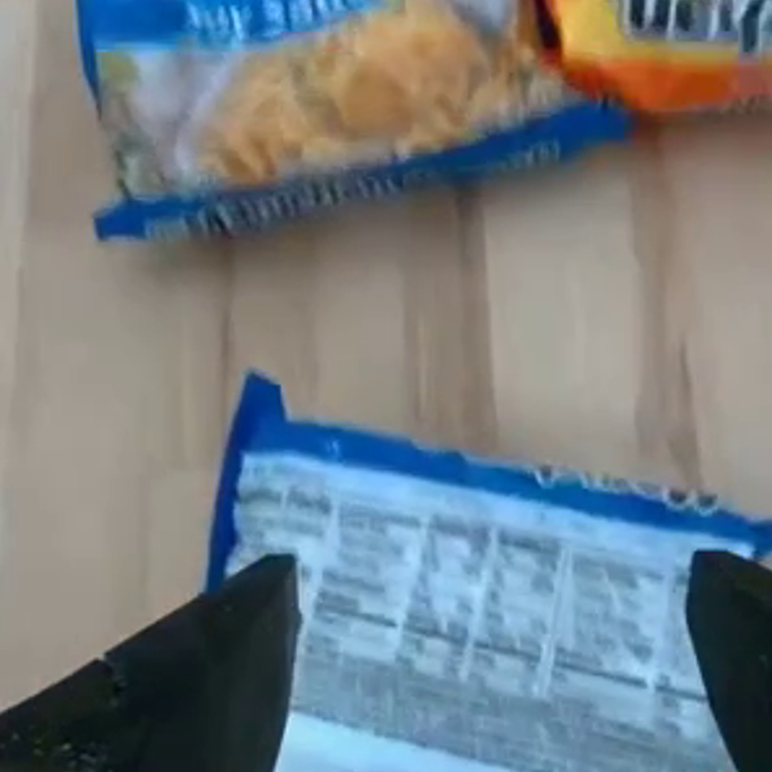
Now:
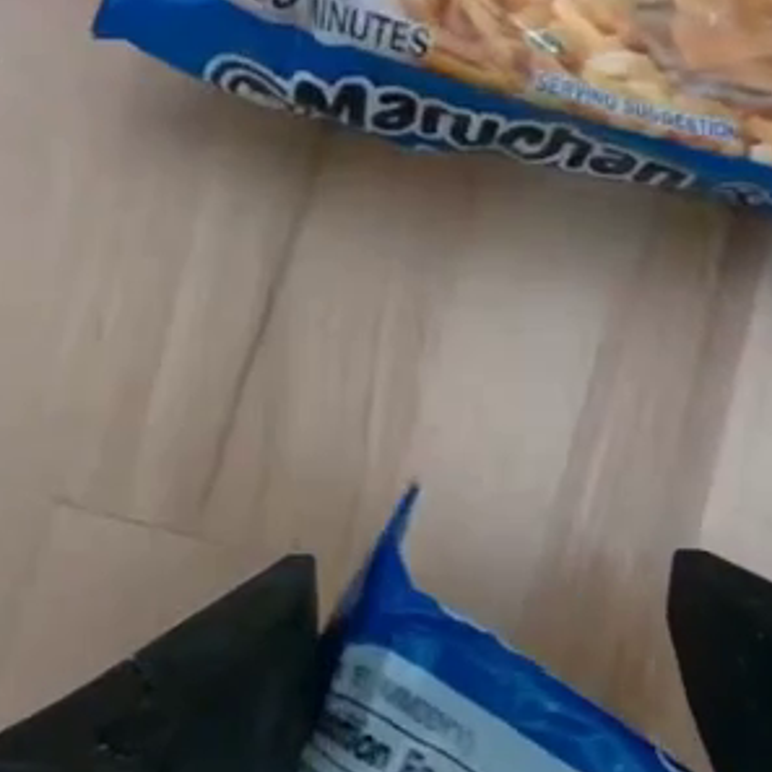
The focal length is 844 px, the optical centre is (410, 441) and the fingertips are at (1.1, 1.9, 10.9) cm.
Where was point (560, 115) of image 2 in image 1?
[301, 181]
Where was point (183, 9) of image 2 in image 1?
[123, 211]
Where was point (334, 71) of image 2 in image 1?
[195, 206]
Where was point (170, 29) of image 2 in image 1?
[123, 223]
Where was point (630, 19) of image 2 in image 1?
[316, 122]
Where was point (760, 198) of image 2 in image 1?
[431, 173]
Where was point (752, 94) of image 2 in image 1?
[387, 126]
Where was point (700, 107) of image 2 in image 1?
[365, 144]
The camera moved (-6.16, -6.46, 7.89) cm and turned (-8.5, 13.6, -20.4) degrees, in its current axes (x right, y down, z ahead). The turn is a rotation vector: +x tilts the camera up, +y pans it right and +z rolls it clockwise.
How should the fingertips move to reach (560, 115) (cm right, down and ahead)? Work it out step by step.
Match in image 1: (301, 181)
Lens distortion: small
Without the rotation = (301, 181) rotated by (8.5, -13.6, 20.4) degrees = (213, -41)
Parallax in x = 213 - 560 = -347 px
Pixels from centre = 213 - 410 = -197 px
Depth = (focal length * move right - pixels from centre * move ahead) / parallax = (844 * (-6.16) - (-197) * 7.89) / (-347) = (-5199.04 - (-1554.33)) / (-347) = -3644.71 / (-347) = 10.5 cm
Right of the camera = (x - centre x) * depth / focal length = (560 - 410) * 10.5 / 844 = 1.9 cm
Down from the camera = (y - centre y) * depth / focal length = (115 - 441) * 10.5 / 844 = -4.1 cm
From the fingertips = (right, down, depth) - fingertips = (1.9, -4.1, 10.5) - (1.1, 1.9, 10.9) = (0.8, -6.0, -0.4) cm
Between the fingers? no
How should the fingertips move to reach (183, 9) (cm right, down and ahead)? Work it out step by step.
Match in image 1: (123, 211)
Lens distortion: small
Without the rotation = (123, 211) rotated by (8.5, -13.6, 20.4) degrees = (-3, -106)
Parallax in x = -3 - 183 = -186 px
Pixels from centre = -3 - 410 = -413 px
Depth = (focal length * move right - pixels from centre * move ahead) / parallax = (844 * (-6.16) - (-413) * 7.89) / (-186) = (-5199.04 - (-3258.57)) / (-186) = -1940.47 / (-186) = 10.4 cm
Right of the camera = (x - centre x) * depth / focal length = (183 - 410) * 10.4 / 844 = -2.8 cm
Down from the camera = (y - centre y) * depth / focal length = (9 - 441) * 10.4 / 844 = -5.3 cm
From the fingertips = (right, down, depth) - fingertips = (-2.8, -5.3, 10.4) - (1.1, 1.9, 10.9) = (-3.9, -7.2, -0.5) cm
Between the fingers? no
